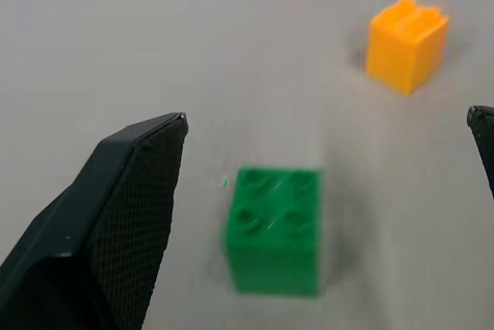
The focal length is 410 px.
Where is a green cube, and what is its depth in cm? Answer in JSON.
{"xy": [274, 225], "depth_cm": 14.1}
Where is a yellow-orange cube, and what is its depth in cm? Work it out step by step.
Position in the image: (408, 32)
Edges: (388, 84), (422, 6)
Size in pixels = √((422 - 388)² + (84 - 6)²) = 85 px
Real size ≈ 4.9 cm
Depth = focal length · real size / size in pixels = 410 · 4.9 / 85 = 23.6 cm
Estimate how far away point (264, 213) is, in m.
0.14
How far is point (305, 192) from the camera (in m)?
0.15
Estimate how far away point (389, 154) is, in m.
0.21
